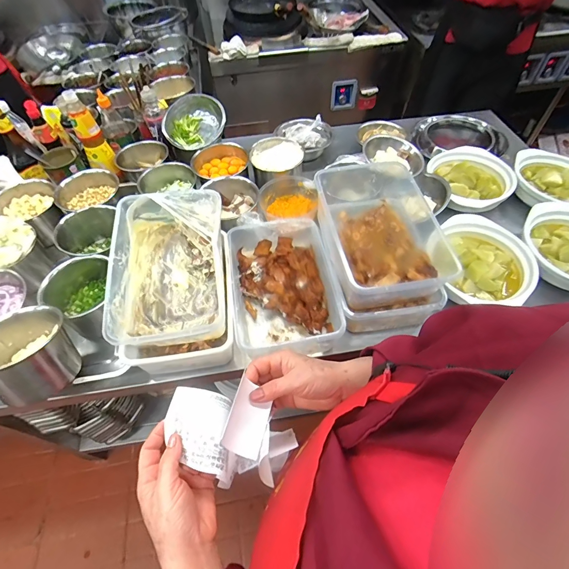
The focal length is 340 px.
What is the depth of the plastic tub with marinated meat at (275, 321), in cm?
73.6
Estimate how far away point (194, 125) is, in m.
0.926
